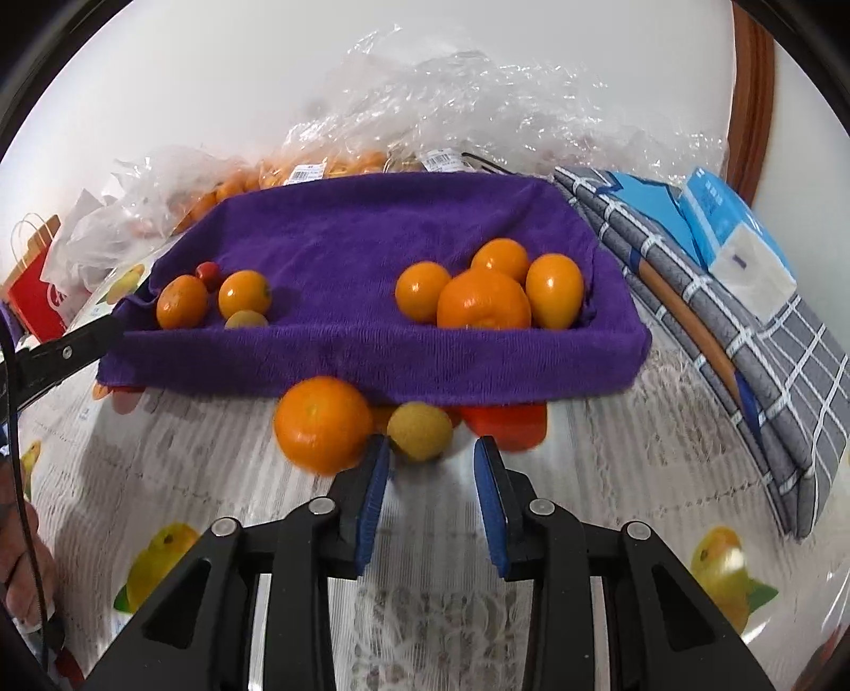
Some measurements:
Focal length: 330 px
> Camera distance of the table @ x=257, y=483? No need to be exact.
roughly 122 mm
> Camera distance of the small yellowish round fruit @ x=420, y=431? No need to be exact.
roughly 116 mm
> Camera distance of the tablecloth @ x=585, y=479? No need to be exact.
roughly 121 mm
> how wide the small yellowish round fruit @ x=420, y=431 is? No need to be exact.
roughly 25 mm
